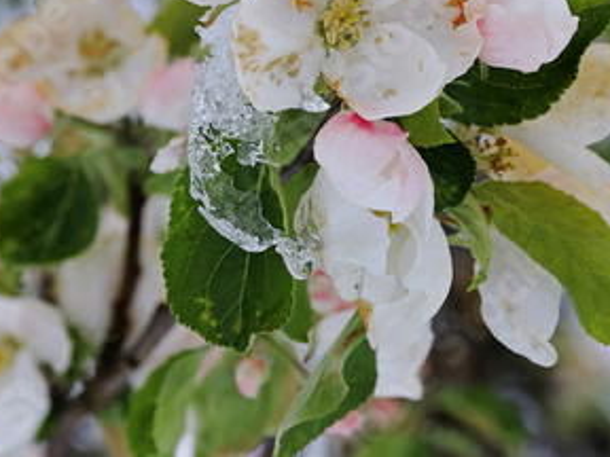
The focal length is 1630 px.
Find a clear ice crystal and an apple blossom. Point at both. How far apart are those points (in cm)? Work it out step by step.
Clear ice crystal: at (227, 138), depth ≈ 24.8 cm
Apple blossom: at (375, 227), depth ≈ 25.3 cm
Difference across the image ≈ 2.6 cm
Depth difference = 25.3 - 24.8 = 0.5 cm
Total distance = √(difference across the image² + depth difference²) = √(2.6² + 0.5²) = 2.6 cm
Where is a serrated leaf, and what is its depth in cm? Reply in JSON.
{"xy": [221, 280], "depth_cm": 26.1}
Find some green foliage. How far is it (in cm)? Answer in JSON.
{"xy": [577, 259], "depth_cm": 27.0}
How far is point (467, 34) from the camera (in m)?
0.247
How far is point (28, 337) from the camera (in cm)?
35.7
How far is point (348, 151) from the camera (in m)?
0.242
